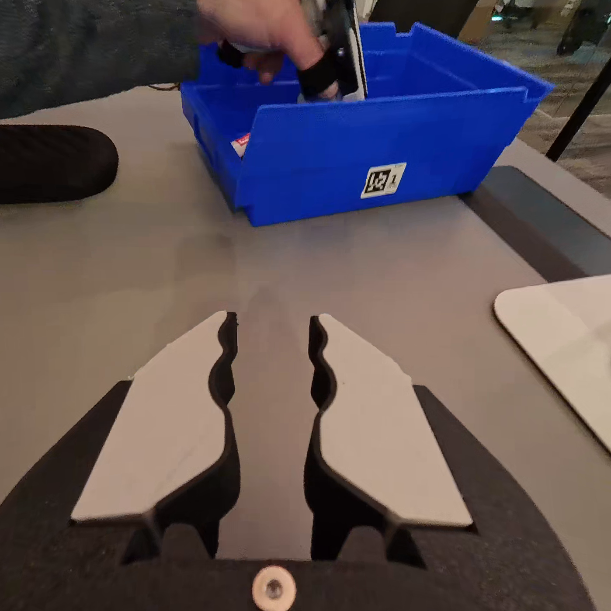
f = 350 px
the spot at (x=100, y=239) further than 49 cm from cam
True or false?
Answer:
false
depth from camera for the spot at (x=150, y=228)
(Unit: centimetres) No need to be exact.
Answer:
Somewhere near 32 cm.
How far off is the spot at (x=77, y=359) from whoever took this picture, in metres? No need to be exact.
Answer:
I'd estimate 0.21 m.
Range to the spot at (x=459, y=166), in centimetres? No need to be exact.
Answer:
Approximately 39 cm.
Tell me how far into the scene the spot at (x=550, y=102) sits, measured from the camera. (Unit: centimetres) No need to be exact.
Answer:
It's 320 cm away.
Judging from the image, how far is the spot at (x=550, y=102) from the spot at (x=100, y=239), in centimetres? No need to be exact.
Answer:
About 387 cm apart.
